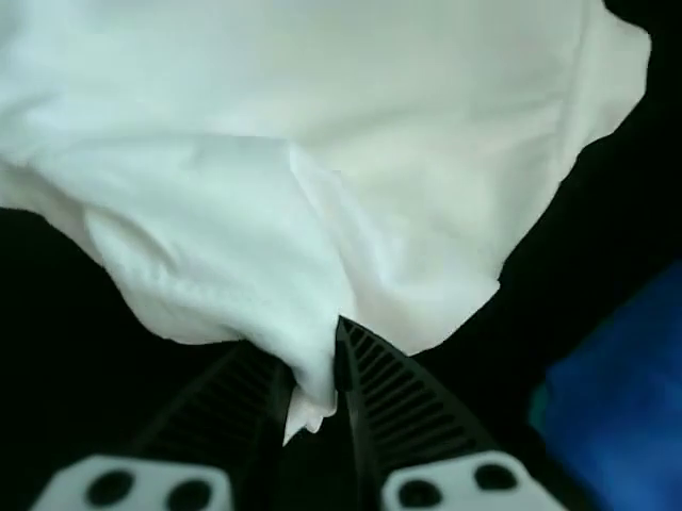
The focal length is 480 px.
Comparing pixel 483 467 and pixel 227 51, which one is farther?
pixel 227 51

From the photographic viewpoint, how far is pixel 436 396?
0.096 m

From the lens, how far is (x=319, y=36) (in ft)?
0.494

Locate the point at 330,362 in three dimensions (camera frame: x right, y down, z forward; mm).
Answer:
(-1, 29, 121)

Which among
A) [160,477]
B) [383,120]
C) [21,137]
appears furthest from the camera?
[383,120]

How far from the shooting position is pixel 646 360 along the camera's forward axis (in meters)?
0.135

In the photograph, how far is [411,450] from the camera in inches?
3.27

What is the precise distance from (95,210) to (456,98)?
0.379ft

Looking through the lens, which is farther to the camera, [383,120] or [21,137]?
[383,120]

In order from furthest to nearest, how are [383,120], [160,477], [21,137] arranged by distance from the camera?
[383,120] → [21,137] → [160,477]

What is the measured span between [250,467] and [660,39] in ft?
0.707

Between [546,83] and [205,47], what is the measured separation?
0.114m

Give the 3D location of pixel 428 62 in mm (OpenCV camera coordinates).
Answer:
(31, -61, 160)

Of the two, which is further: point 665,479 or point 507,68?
point 507,68

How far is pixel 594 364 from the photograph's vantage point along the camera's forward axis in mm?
146

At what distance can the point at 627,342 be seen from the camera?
0.145 metres

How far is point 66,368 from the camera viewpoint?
16.5 centimetres

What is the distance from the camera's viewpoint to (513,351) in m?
0.202

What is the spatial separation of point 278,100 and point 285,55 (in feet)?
0.046

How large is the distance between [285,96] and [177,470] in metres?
0.108

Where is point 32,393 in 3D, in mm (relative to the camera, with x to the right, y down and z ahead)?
(-102, 49, 164)

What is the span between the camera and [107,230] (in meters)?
0.119

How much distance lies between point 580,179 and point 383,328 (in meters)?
0.110
